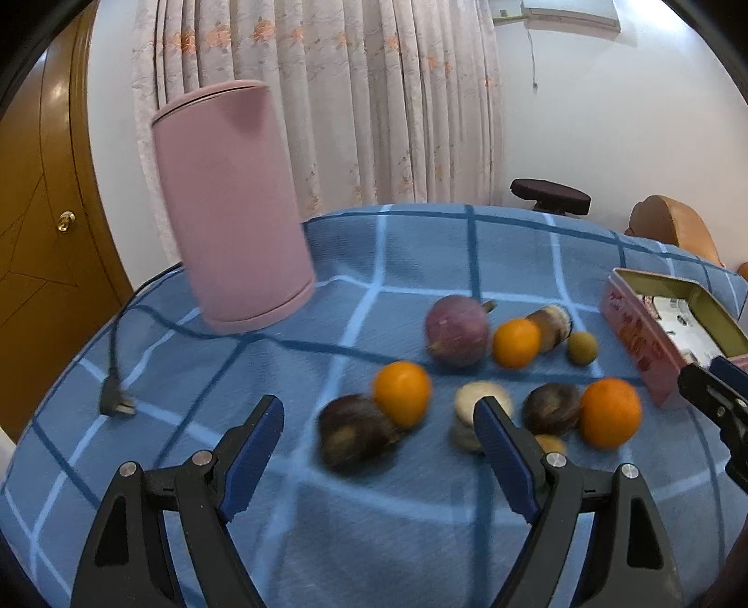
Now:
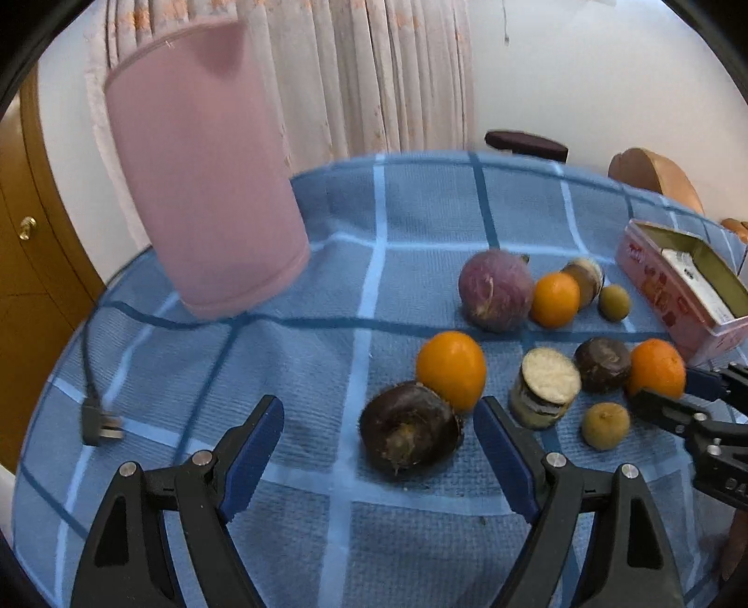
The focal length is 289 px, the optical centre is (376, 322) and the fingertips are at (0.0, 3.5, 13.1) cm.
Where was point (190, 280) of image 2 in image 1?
[211, 299]
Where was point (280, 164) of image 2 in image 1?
[294, 210]
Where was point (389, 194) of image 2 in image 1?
[388, 241]
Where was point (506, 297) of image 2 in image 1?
[457, 336]
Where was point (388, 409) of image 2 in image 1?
[334, 414]
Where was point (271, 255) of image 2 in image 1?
[281, 287]
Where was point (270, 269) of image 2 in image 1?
[279, 299]
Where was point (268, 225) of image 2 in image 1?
[278, 262]
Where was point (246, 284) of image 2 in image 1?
[257, 308]
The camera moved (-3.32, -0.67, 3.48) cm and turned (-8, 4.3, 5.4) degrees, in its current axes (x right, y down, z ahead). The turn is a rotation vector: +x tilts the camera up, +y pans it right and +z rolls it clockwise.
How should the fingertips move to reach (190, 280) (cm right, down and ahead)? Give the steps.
Same point in image 1: (211, 299)
Lens distortion: too large to triangulate
Depth ≈ 18.9 cm
Right of the camera ≈ -14.4 cm
Down from the camera ≈ -3.2 cm
From the fingertips = (right, down, depth) − fingertips = (-14.4, -3.2, 18.9) − (0.0, 3.5, 13.1) = (-14.4, -6.7, 5.8) cm
Between the fingers? no
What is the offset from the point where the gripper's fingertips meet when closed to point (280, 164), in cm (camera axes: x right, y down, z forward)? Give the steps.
Same point in image 1: (294, 210)
Lens distortion: too large to triangulate
Depth ≈ 20.0 cm
Right of the camera ≈ -7.8 cm
Down from the camera ≈ -12.8 cm
From the fingertips = (right, down, depth) − fingertips = (-7.8, -12.8, 20.0) − (0.0, 3.5, 13.1) = (-7.8, -16.3, 6.9) cm
Between the fingers? no
